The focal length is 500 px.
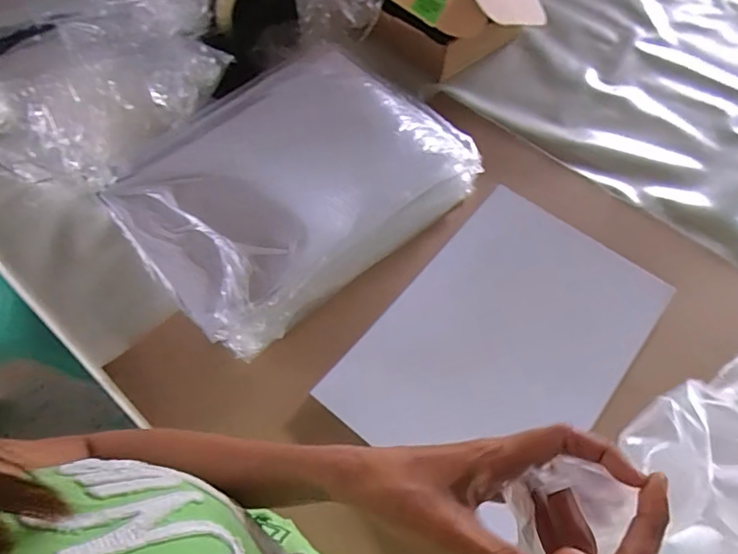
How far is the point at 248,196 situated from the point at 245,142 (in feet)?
0.264

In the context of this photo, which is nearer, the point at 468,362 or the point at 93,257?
the point at 468,362

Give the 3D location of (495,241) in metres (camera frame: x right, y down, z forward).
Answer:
(0.156, -0.044, 0.614)

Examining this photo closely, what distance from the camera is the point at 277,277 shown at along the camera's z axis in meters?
0.548

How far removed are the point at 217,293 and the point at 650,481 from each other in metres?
0.424

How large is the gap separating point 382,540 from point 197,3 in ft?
2.124

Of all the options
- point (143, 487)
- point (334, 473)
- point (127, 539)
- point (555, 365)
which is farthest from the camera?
point (555, 365)

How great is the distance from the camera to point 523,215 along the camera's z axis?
0.644 meters

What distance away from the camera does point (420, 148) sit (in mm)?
586

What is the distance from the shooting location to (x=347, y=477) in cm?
28.9

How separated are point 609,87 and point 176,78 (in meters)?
0.679

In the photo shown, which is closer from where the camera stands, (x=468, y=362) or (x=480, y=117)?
(x=468, y=362)

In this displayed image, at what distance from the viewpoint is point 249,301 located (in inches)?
20.80

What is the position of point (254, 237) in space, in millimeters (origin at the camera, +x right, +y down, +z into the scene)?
(-134, -46, 579)

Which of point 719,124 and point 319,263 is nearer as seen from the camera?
point 319,263

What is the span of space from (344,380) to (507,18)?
60.1 cm

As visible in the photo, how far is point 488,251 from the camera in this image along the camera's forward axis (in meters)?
0.604

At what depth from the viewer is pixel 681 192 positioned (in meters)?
0.713

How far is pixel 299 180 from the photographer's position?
602 mm

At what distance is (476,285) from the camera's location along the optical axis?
581 millimetres

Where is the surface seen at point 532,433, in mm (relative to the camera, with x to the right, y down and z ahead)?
(92, 88, 279)

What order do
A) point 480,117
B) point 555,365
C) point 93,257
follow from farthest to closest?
1. point 480,117
2. point 93,257
3. point 555,365

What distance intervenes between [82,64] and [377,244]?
0.436 m
